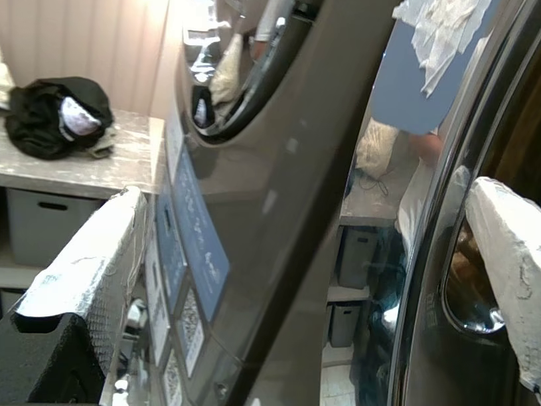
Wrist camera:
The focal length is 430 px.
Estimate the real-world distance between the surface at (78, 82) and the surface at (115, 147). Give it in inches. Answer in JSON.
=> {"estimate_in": 8.1}
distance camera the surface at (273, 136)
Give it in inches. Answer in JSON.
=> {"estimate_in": 15.1}
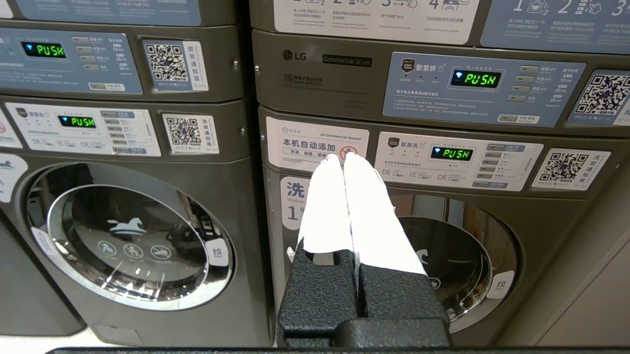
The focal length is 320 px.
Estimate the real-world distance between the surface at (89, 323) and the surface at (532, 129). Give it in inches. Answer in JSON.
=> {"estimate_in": 57.3}
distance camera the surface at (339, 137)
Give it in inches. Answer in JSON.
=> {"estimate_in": 23.4}
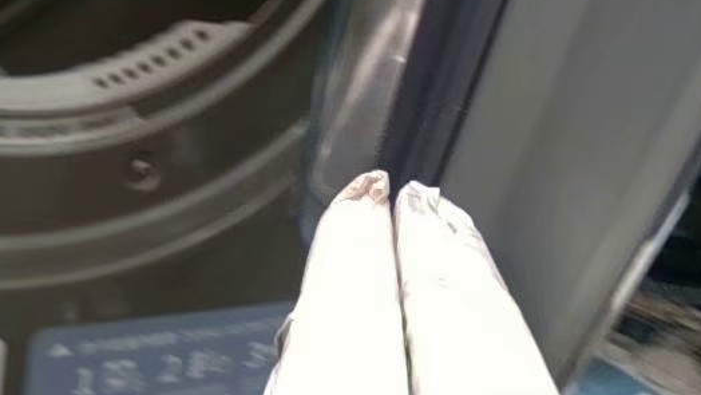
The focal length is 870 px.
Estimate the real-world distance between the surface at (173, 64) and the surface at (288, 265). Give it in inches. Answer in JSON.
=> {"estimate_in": 6.1}
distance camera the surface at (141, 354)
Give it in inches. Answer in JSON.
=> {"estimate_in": 21.4}
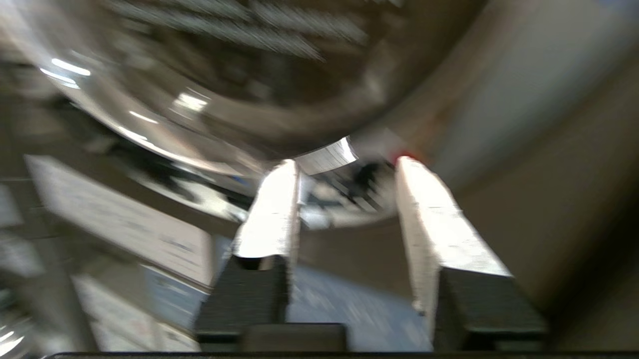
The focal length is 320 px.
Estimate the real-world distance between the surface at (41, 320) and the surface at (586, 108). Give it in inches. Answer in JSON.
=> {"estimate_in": 44.0}
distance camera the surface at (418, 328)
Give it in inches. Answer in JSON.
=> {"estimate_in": 13.2}
